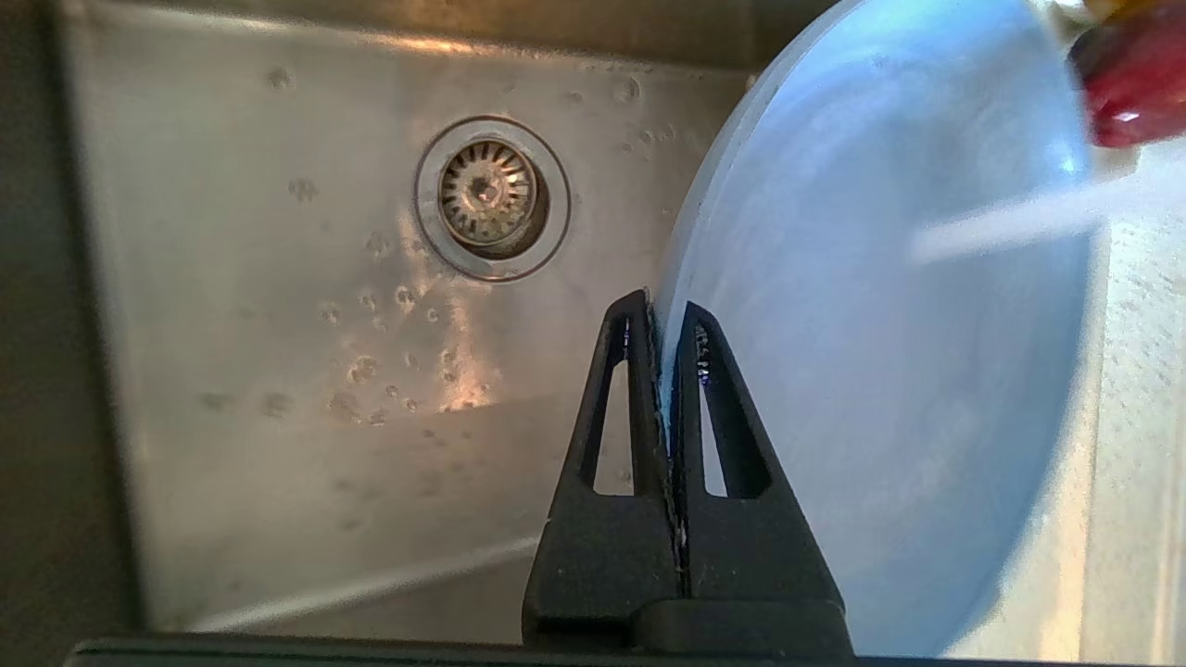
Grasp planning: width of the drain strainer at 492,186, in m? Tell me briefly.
A grasp on the drain strainer at 492,186 requires a jaw opening of about 0.118 meters.
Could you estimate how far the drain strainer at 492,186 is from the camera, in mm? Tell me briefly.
The drain strainer at 492,186 is at a depth of 458 millimeters.
